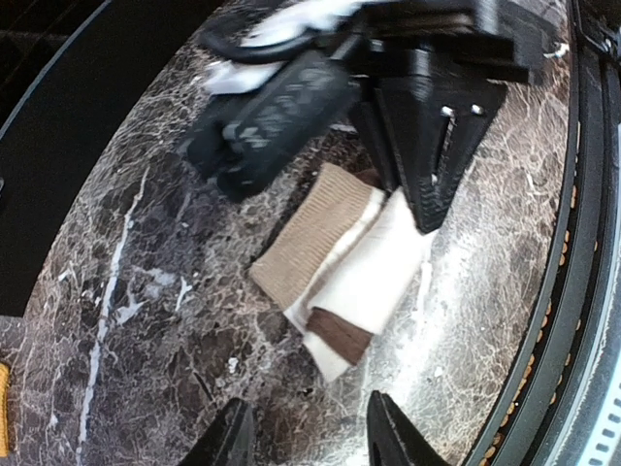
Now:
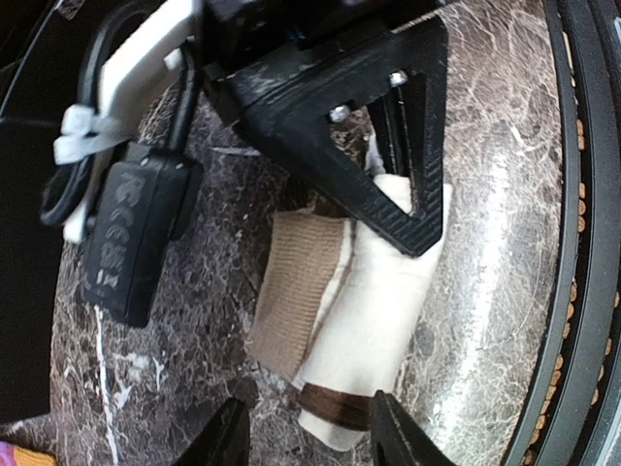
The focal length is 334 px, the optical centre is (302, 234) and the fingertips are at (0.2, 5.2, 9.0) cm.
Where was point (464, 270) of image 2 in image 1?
[477, 263]
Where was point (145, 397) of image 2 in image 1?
[156, 316]
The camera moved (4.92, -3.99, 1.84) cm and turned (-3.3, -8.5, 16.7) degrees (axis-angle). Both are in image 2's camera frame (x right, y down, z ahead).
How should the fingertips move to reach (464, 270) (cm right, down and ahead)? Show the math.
Match in image 1: (477, 263)
Lens distortion: too large to triangulate
Depth by eye ≈ 13.2 cm
Right of the camera ≈ 7.0 cm
Down from the camera ≈ 1.5 cm
From the fingertips = (right, down, depth) − fingertips = (7.0, 1.5, 13.2) − (0.2, 5.2, 9.0) = (6.8, -3.7, 4.2) cm
Between the fingers? no
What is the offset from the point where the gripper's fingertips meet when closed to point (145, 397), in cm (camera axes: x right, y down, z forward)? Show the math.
Match in image 1: (156, 316)
Lens distortion: too large to triangulate
Depth by eye ≈ 15.7 cm
Right of the camera ≈ -8.8 cm
Down from the camera ≈ 9.1 cm
From the fingertips = (right, down, depth) − fingertips = (-8.8, 9.1, 15.7) − (0.2, 5.2, 9.0) = (-9.0, 3.9, 6.7) cm
Between the fingers? no
